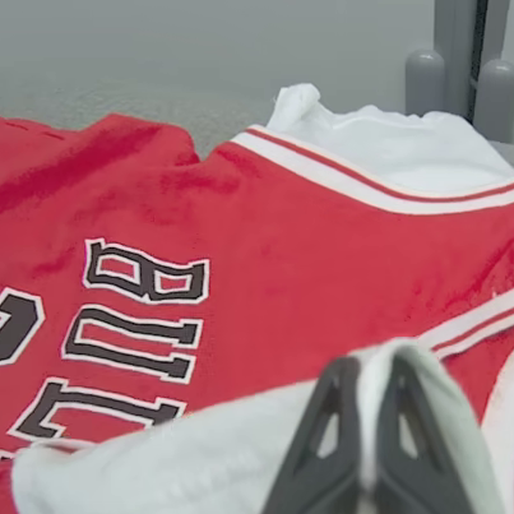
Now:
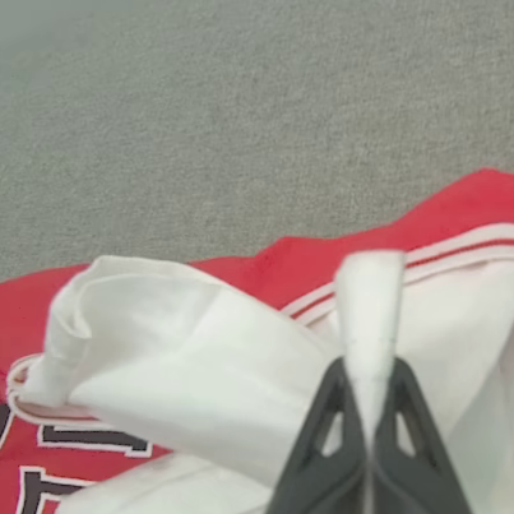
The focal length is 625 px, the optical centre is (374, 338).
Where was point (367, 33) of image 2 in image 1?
hidden
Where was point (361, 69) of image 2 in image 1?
hidden
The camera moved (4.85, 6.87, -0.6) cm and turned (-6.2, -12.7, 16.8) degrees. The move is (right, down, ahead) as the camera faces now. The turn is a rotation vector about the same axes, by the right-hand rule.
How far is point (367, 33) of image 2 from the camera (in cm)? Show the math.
Same point in image 1: hidden, so can't triangulate
Depth by eye ≈ 25.9 cm
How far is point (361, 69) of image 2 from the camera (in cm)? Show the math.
Same point in image 1: hidden, so can't triangulate
Depth by eye ≈ 24.9 cm
